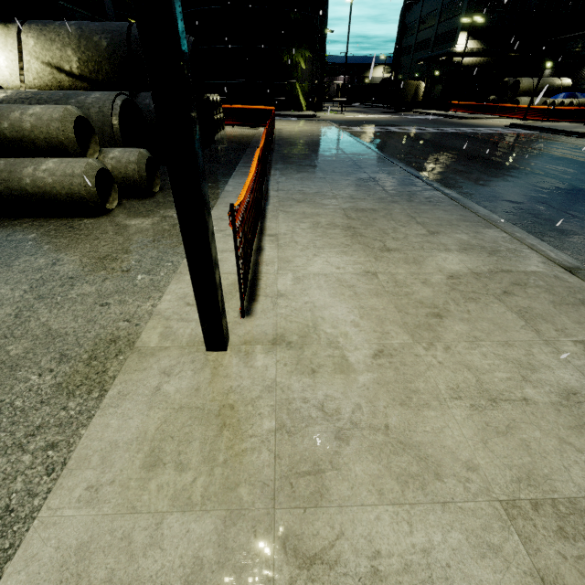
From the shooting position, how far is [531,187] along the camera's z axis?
828 centimetres

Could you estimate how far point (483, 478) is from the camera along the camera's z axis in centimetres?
173

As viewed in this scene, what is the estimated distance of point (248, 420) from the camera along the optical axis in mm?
2008

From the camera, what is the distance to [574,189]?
8180 mm

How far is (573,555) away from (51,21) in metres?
14.7

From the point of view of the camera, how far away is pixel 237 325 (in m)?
2.82

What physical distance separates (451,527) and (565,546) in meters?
0.55

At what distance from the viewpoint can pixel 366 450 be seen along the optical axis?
1.85 meters

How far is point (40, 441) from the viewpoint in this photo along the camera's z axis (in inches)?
79.5

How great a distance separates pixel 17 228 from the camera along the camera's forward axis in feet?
16.7

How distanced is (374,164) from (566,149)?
40.8ft

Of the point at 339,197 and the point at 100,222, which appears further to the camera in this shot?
the point at 339,197

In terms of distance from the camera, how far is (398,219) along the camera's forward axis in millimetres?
5270

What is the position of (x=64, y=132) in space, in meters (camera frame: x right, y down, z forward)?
(-4.07, -2.84, 5.21)

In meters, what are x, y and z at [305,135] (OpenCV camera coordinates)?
(0.70, -8.30, 15.48)

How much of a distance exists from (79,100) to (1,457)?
26.4ft

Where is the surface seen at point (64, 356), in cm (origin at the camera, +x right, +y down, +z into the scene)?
(-208, 58, 267)

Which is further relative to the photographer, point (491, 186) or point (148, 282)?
point (491, 186)

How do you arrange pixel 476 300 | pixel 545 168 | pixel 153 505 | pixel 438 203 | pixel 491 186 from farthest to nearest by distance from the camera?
pixel 545 168 → pixel 491 186 → pixel 438 203 → pixel 476 300 → pixel 153 505

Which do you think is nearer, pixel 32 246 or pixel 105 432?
pixel 105 432

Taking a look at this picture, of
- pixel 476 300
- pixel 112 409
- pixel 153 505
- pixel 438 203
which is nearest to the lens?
pixel 153 505

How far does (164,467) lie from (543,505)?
85.1 inches

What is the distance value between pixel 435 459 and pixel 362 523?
614 mm
